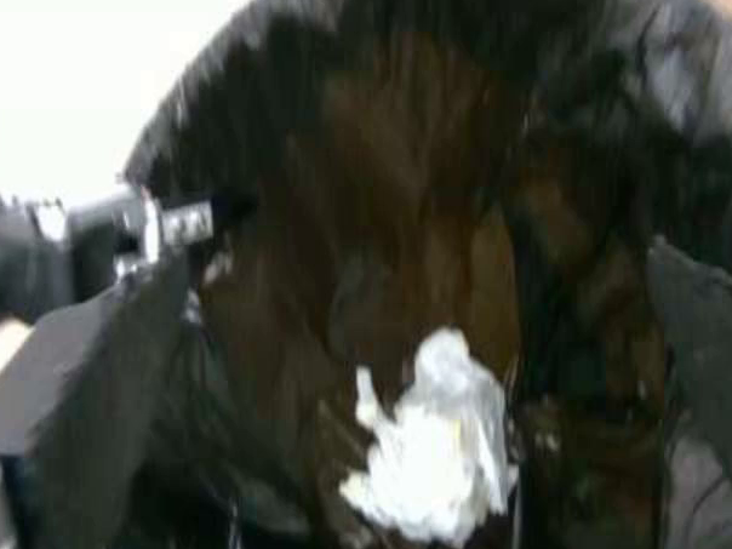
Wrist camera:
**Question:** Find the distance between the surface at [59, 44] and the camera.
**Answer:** It's roughly 45.6 cm from the lens.

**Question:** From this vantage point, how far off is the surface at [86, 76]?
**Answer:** Close to 47.9 cm.

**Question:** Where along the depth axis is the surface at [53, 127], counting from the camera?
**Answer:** The surface at [53, 127] sits about 49.1 cm away.

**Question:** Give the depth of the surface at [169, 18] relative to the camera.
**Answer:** 47.9 cm.

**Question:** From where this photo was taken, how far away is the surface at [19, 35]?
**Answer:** The camera is 44.6 cm from the surface at [19, 35].

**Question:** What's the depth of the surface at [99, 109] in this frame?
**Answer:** 49.7 cm, roughly.

